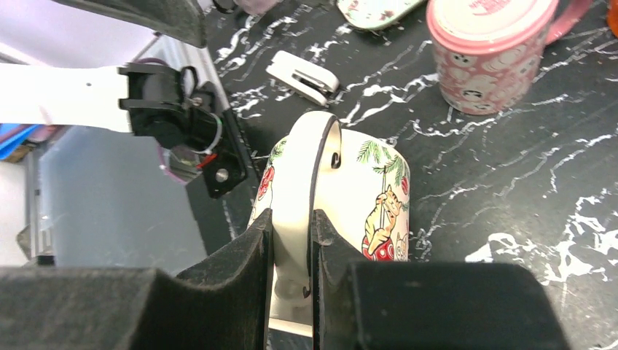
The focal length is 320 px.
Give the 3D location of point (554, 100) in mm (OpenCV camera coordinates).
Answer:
(231, -73, 295)

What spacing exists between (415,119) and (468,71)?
0.333 ft

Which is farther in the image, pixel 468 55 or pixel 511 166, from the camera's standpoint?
pixel 511 166

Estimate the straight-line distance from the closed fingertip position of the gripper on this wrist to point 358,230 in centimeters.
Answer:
3.5

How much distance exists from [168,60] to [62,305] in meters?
0.67

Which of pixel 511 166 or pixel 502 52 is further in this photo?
pixel 511 166

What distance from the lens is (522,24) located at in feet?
0.70

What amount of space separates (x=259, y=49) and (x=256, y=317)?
1.553ft

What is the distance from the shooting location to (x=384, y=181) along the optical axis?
0.590 ft

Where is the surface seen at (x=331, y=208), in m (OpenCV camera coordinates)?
(0.011, 0.015, 0.159)

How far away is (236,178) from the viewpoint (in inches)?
17.69

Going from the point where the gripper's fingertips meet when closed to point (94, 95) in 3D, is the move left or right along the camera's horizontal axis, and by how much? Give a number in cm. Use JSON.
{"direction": "left", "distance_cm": 22.9}

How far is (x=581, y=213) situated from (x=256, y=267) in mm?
303

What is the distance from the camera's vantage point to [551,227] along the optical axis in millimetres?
274

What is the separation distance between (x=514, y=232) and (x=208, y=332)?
310 millimetres

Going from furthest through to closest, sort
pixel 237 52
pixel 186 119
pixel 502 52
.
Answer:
pixel 237 52 → pixel 186 119 → pixel 502 52

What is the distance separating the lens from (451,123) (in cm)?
33.4

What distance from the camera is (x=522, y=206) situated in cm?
28.8

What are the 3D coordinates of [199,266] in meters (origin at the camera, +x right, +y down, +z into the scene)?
(-0.028, 0.022, 0.079)

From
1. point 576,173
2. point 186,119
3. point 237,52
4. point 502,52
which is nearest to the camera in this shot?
point 502,52

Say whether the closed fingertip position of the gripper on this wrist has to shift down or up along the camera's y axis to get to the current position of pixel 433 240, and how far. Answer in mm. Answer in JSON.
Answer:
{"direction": "down", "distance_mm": 45}

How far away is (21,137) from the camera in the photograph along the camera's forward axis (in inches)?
27.70

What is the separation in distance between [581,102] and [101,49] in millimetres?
759

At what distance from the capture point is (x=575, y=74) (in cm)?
29.2

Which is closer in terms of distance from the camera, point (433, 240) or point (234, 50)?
point (433, 240)

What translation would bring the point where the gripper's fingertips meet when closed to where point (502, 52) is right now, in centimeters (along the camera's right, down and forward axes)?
(14.7, -10.8, 7.6)

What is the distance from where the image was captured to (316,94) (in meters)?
0.39
